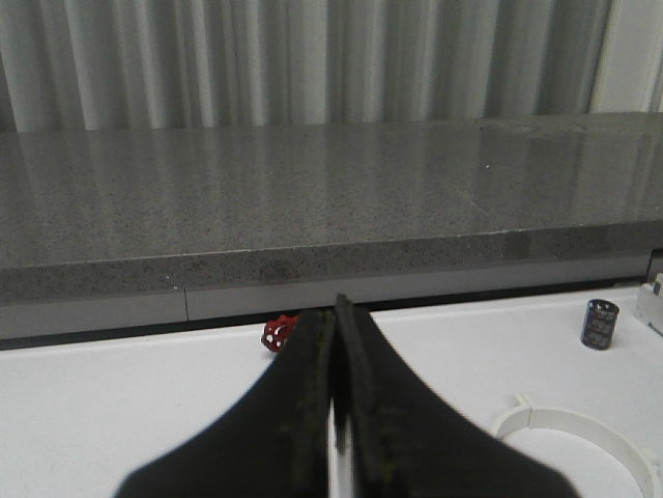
(1) Please determine whether point column 546, row 60 is closer to the camera than point column 376, row 245. Return a boolean.
Solution: False
(2) In this picture, how far from the camera is point column 28, row 445? (Unit: millimeters) Roughly is fine. Digits only.
Solution: 428
(3) How far does the camera sit from point column 415, row 122? (Unit: millimeters) Roughly is fine. Digits only.
Solution: 1095
(4) What's the range from the camera to point column 246, row 78? (Unit: millimeters) Roughly is fine. Digits only.
Solution: 993
(5) If you stretched a string from point column 415, row 122 straight to point column 466, row 268, how long would it be? (Unit: millimeters) Roughly is fine. Digits only.
Solution: 572
(6) What distance separates point column 546, row 60 from point column 28, row 445? (Unit: millimeters) Roughly is fine. Digits only.
Solution: 1098
(7) Is it point column 244, row 384 or point column 466, row 268 that's farther from the camera?
Solution: point column 466, row 268
(8) In three-dimensional space, how far apart are point column 246, row 78 and point column 376, row 245? (Unit: millimeters) Roughly is fine. Digits only.
Solution: 573
